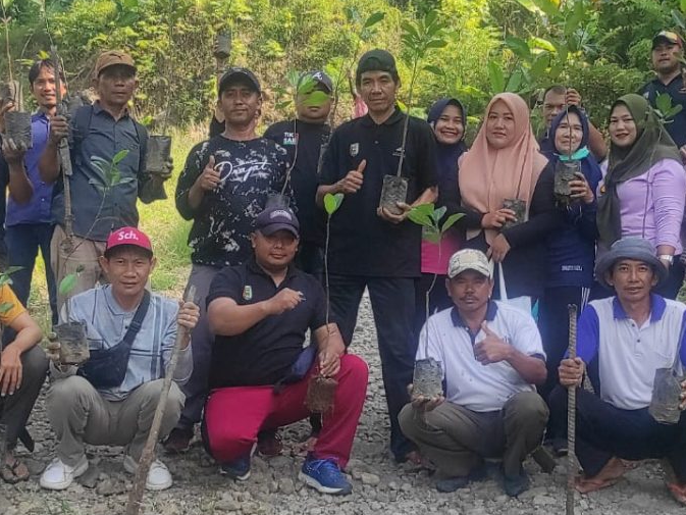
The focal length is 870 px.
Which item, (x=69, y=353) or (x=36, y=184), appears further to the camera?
(x=36, y=184)

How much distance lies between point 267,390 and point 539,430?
125 centimetres

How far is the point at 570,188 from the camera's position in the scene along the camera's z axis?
408 cm

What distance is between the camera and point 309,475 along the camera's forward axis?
405 centimetres

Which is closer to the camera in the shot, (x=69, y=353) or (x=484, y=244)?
(x=69, y=353)

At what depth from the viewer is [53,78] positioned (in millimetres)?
4853

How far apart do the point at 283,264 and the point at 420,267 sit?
0.72 m

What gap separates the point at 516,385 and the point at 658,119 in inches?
61.0

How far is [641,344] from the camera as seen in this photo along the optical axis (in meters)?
3.84

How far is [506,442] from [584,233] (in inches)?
45.0

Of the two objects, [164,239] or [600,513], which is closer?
[600,513]

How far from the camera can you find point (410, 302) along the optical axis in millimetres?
4287

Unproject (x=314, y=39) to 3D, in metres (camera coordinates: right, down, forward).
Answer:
(-0.47, -3.64, 14.64)

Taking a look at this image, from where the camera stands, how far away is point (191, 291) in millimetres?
3920

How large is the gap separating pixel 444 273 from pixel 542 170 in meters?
0.70

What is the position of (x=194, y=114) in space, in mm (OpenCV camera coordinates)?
(-2252, -2162, 13346)

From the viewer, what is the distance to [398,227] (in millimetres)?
4245

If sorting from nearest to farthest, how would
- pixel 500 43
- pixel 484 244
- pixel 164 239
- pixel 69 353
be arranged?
pixel 69 353 < pixel 484 244 < pixel 164 239 < pixel 500 43

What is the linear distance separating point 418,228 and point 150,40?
10017 mm

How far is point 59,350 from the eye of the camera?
12.1ft

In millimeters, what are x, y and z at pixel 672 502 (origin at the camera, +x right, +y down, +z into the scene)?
(1465, 1088, 3841)

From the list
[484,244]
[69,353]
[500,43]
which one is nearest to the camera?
[69,353]

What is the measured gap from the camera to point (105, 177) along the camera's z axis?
4.35 meters
